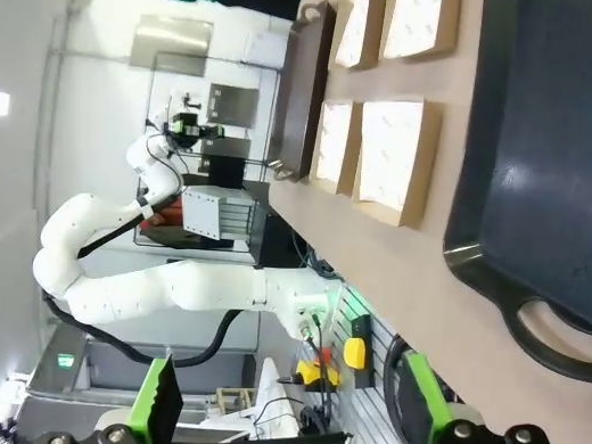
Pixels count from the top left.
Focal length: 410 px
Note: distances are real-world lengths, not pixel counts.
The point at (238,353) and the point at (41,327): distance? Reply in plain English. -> ~2312 mm
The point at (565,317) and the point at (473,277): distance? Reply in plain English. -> Around 92 mm.
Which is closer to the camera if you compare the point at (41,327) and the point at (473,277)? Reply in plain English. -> Looks like the point at (473,277).
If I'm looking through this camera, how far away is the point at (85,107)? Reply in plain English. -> Its depth is about 3734 mm.
